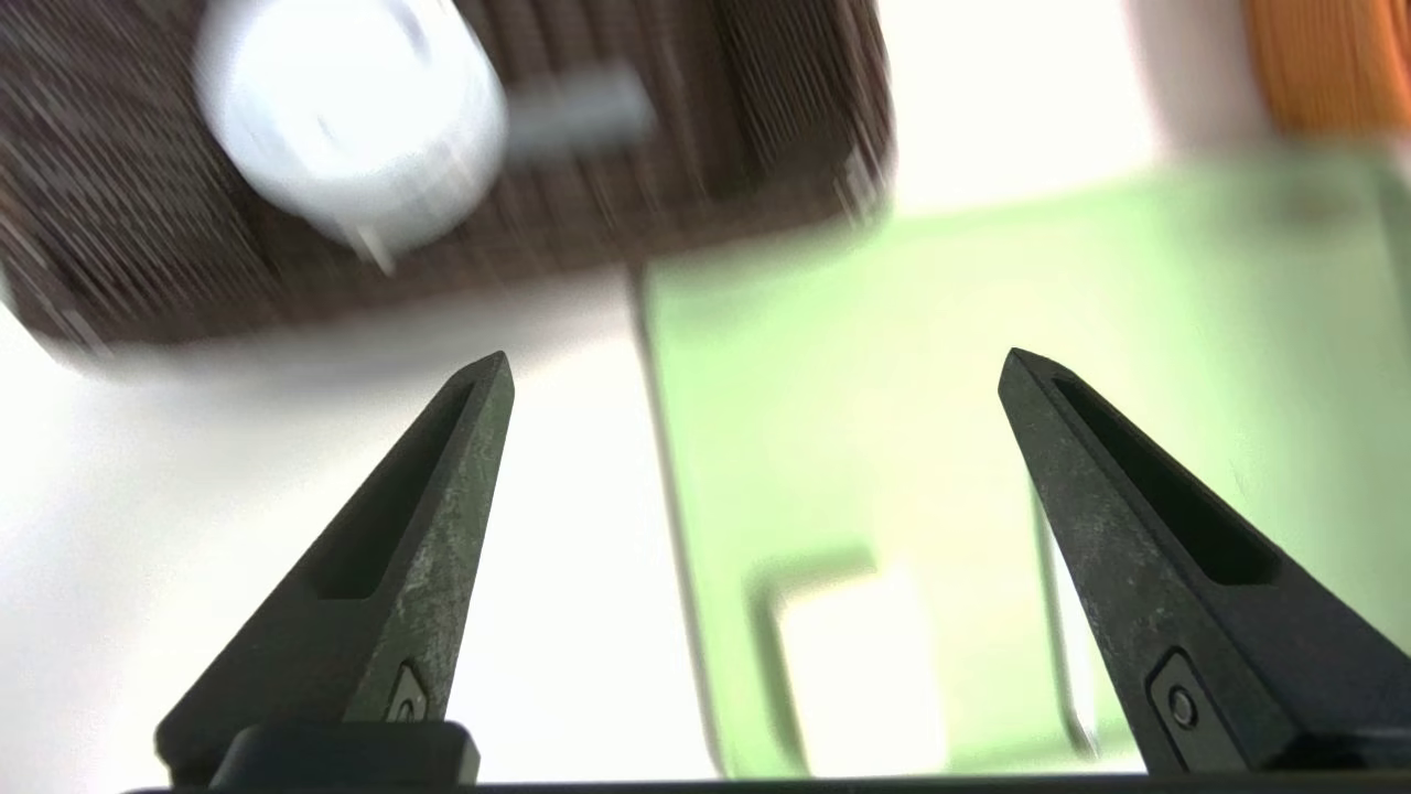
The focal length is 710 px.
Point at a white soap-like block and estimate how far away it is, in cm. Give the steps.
Position in the image: (854, 621)
Edges: (791, 692), (936, 667)
Size in the image = √((936 − 791)² + (692 − 667)²) = 147 px
True size ≈ 6.4 cm
Depth = focal length × true size ÷ size in the image = 710 × 6.4 ÷ 147 = 30.9 cm
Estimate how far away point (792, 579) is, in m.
0.331
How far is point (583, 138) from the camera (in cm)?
33.3
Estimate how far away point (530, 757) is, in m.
0.323
